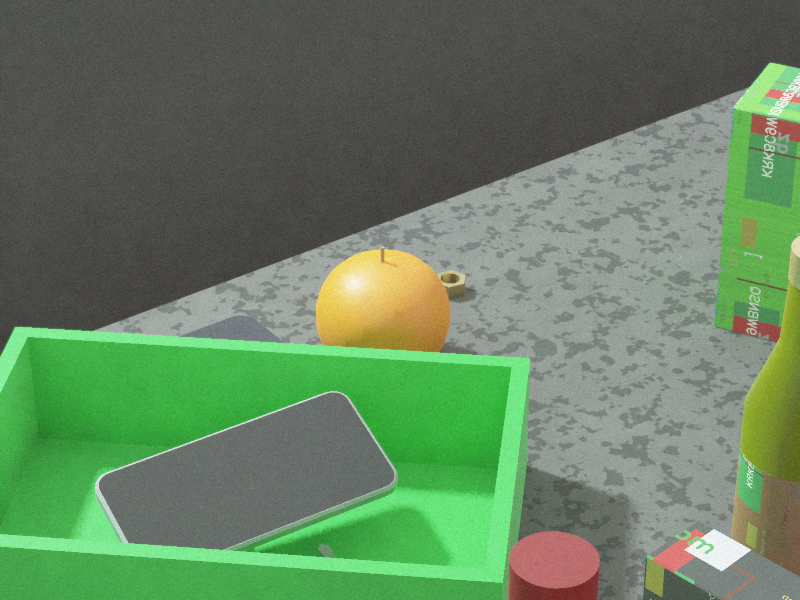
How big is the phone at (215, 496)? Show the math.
Physical size ≈ 15.5 cm
Opposite edges: (115, 533), (375, 438)
Size in the image = √((375 - 115)² + (533 - 438)²) = 277 px
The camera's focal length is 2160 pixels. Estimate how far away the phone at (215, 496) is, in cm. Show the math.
Distance from the camera = focal length · physical size / size in the image = 2160 · 15.5 / 277 = 120.9 cm
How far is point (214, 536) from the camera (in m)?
1.144
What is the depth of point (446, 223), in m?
1.507
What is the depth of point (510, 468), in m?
1.138
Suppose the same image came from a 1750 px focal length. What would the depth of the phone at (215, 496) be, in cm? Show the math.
Distance from the camera = focal length · physical size / size in the image = 1750 · 15.5 / 277 = 97.9 cm
